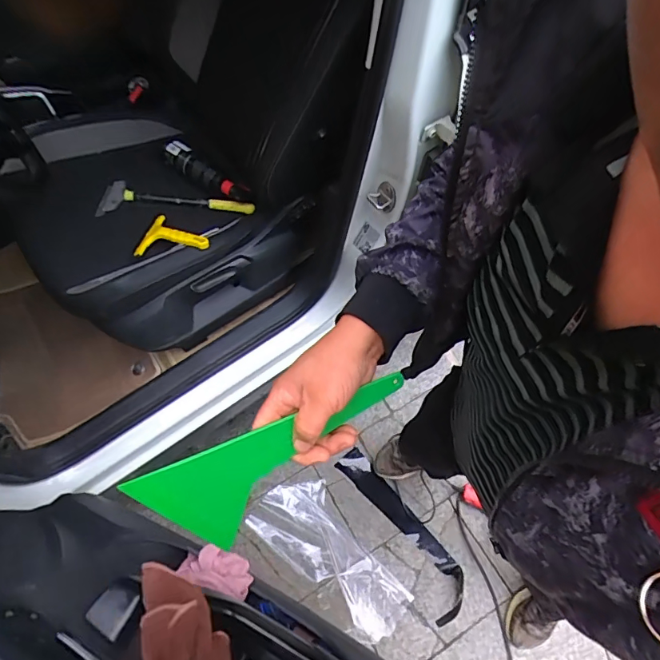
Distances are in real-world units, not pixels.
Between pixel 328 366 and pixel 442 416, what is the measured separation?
0.637m

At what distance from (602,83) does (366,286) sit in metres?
0.302

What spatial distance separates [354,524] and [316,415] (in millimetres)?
1114

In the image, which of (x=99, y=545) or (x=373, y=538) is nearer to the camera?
(x=99, y=545)

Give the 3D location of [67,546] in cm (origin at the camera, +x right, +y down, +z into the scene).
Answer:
(-40.8, 33.6, 71.3)

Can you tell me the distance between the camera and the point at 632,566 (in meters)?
0.240

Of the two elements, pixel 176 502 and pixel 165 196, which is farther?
pixel 165 196

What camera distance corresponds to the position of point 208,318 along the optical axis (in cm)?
116.6

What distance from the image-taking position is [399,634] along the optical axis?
1.294 m

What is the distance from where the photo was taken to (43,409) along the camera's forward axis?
125.5cm

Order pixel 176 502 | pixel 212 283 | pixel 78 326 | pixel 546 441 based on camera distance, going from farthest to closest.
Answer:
pixel 78 326
pixel 212 283
pixel 176 502
pixel 546 441

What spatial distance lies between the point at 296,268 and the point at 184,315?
304 mm

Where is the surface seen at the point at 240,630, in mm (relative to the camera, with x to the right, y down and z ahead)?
(-120, 401, 612)

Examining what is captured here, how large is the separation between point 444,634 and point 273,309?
1029 mm

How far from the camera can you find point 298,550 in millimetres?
1363

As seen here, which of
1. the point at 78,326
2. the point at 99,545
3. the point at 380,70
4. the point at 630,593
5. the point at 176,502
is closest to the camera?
the point at 630,593

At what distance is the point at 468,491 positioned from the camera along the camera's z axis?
1.400 m

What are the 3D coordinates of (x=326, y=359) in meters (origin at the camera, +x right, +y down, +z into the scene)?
(-0.003, 0.027, 0.419)

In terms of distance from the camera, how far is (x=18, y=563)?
0.570 meters

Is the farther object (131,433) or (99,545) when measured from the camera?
(131,433)

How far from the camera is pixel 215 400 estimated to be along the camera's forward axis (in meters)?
1.210

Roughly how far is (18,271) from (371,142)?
1.053 m

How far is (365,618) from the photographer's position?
4.298 feet
